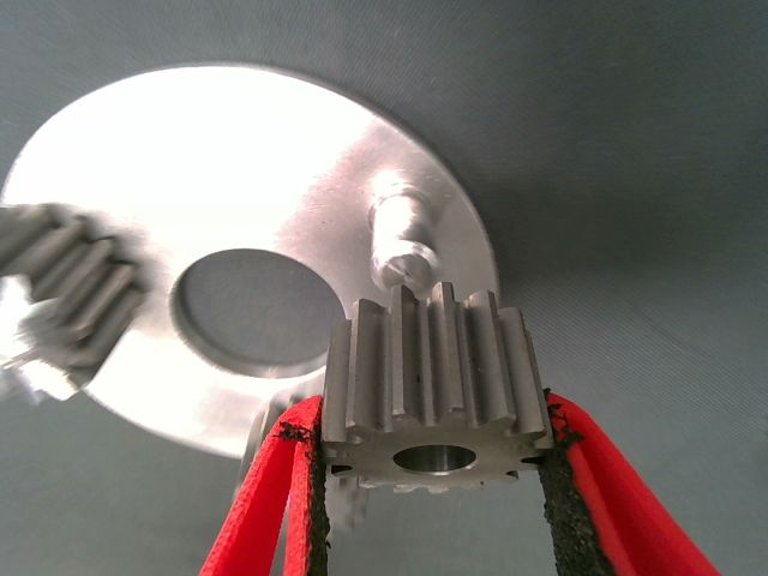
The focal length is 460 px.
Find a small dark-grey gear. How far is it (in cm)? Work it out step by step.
Pixel: (436, 407)
Edge pixels: (325, 397), (538, 379)
Apparent span = sqrt((538 - 325)^2 + (397 - 379)^2) = 214 px
Real span ≈ 3.7 cm
Depth = focal length * real span / apparent span = 460 * 3.7 / 214 = 8.0 cm
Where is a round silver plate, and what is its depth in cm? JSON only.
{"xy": [196, 162], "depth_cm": 10.7}
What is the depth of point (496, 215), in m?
0.121
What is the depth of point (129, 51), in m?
0.099
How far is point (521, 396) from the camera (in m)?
0.078
